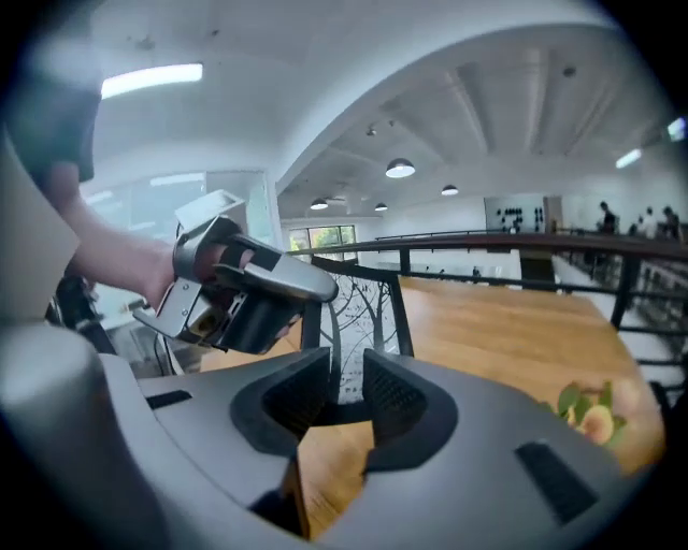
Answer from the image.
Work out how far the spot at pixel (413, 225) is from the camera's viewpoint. around 226.2 in
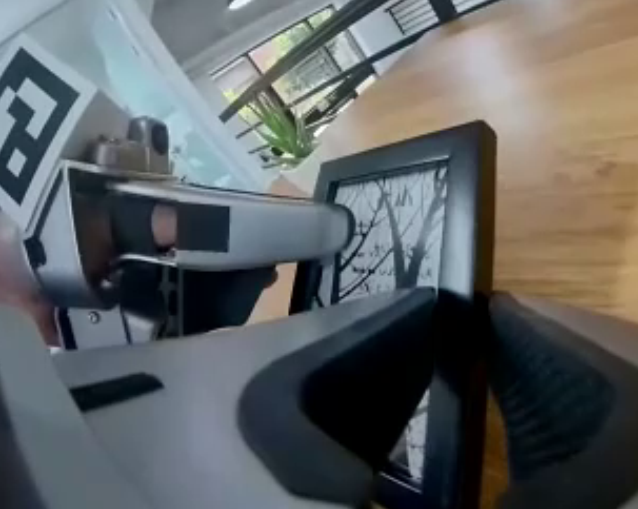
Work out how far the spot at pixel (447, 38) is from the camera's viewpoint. around 20.2 in
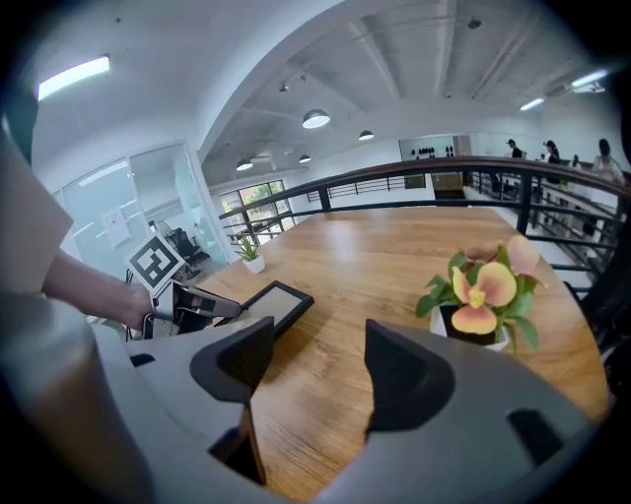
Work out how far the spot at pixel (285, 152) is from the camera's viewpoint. around 186.0 in
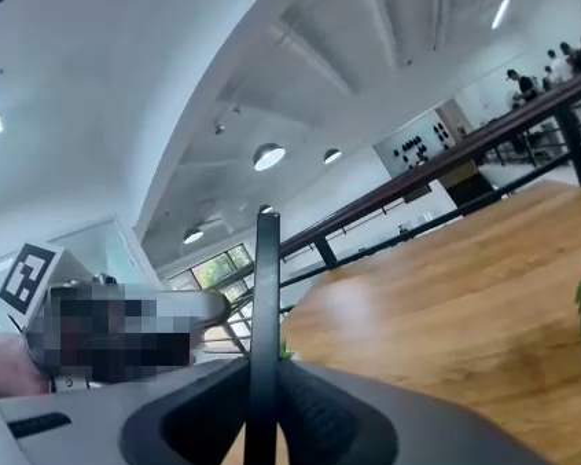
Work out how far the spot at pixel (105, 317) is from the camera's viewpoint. around 3.7 in
